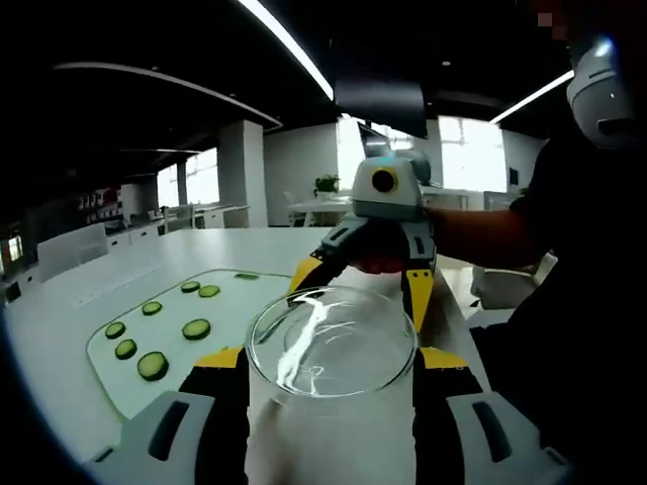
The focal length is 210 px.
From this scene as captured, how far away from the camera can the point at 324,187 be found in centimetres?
294.9

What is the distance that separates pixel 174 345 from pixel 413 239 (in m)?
0.250

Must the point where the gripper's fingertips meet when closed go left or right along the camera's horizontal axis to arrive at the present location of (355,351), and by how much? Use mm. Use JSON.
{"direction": "right", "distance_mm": 19}

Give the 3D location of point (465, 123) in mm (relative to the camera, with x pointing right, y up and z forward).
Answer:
(3102, 2805, 3575)

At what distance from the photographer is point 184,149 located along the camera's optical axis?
410.5cm

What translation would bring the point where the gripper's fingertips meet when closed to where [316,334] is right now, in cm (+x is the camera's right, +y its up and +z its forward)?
(-0.6, -1.1, 1.4)

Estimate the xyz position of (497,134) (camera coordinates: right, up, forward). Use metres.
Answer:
(3.961, 2.629, 3.354)

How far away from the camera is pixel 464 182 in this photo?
3928mm

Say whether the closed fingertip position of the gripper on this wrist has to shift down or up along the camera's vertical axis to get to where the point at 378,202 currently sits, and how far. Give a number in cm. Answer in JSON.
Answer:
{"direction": "up", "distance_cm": 9.5}

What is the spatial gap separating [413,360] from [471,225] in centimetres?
24.5

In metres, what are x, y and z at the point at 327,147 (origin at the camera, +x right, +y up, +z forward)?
(-0.071, 2.291, 4.579)

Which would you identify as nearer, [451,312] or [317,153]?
[451,312]

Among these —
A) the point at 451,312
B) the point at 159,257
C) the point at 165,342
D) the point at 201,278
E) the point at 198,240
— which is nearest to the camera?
the point at 165,342

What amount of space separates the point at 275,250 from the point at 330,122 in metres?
4.881

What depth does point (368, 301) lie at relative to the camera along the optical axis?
15.6cm

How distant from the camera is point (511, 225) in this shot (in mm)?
239

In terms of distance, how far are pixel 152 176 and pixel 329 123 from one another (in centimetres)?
531.5

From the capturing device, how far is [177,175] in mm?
4844

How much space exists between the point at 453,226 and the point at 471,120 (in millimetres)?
5332

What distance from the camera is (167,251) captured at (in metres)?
0.535

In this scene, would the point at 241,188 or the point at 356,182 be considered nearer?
the point at 356,182

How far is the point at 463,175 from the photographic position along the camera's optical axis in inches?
153.40

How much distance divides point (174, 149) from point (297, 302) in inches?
233.90

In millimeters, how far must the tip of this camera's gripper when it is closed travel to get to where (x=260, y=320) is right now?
47

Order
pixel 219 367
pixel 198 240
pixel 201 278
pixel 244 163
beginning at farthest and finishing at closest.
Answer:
pixel 244 163, pixel 198 240, pixel 201 278, pixel 219 367

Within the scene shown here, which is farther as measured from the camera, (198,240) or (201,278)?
(198,240)

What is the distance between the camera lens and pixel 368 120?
758 millimetres
